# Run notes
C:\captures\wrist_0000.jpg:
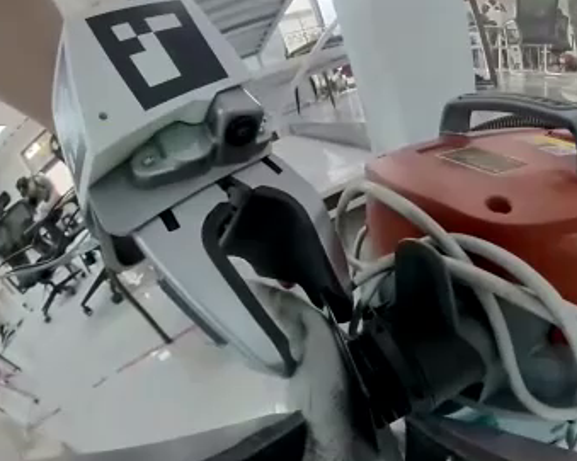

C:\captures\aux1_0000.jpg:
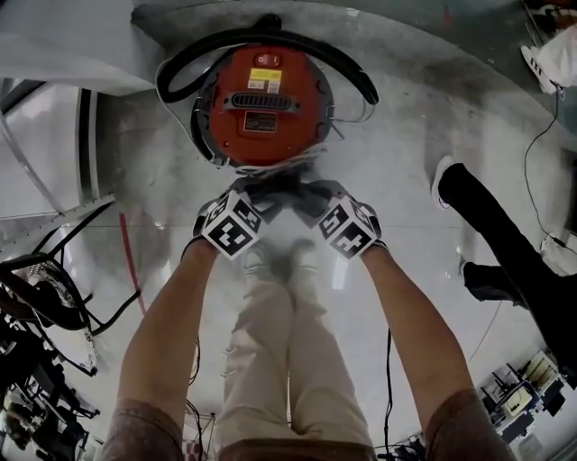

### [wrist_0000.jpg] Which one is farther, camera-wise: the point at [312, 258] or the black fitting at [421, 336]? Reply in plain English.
The more distant is the point at [312, 258].

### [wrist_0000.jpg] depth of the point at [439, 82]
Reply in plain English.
Close to 0.551 m.

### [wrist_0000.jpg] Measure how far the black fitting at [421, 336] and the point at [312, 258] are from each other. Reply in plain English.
About 0.080 m, straight-line.

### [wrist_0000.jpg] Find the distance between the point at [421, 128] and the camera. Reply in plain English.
The point at [421, 128] sits about 0.602 m away.

